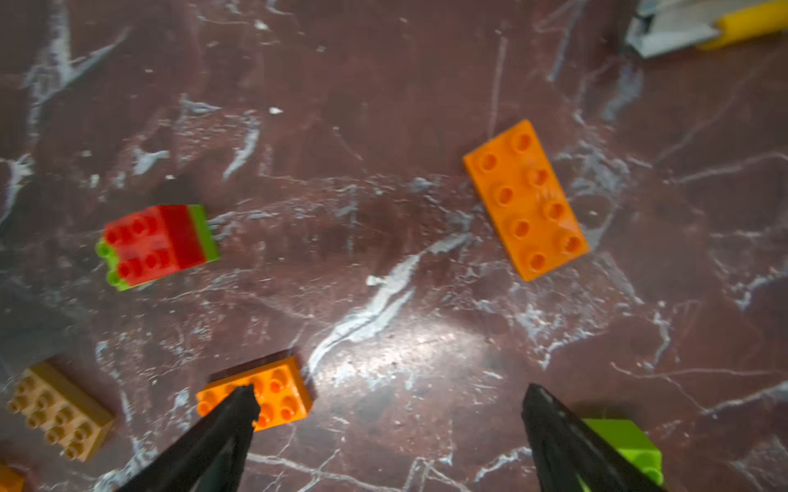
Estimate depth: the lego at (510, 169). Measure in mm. 128 mm.
